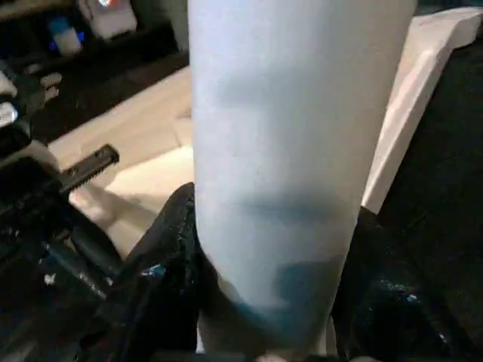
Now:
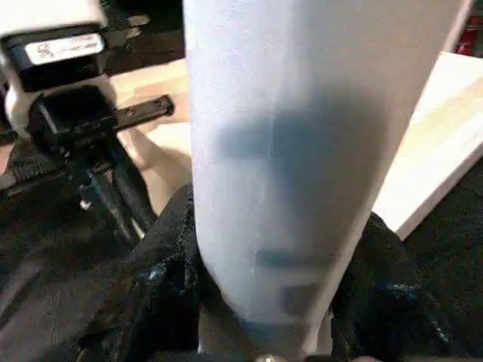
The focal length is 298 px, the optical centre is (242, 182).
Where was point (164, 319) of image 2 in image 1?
on the gripper
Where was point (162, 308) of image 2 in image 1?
on the gripper
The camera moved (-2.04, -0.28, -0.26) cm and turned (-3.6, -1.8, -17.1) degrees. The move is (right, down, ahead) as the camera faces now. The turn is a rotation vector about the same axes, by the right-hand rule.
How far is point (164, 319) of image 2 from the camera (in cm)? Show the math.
In image 1: it moves with the camera, so can't triangulate
Estimated depth ~ 6.1 cm
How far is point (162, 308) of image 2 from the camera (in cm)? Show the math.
In image 1: it moves with the camera, so can't triangulate
Estimated depth ~ 6.0 cm
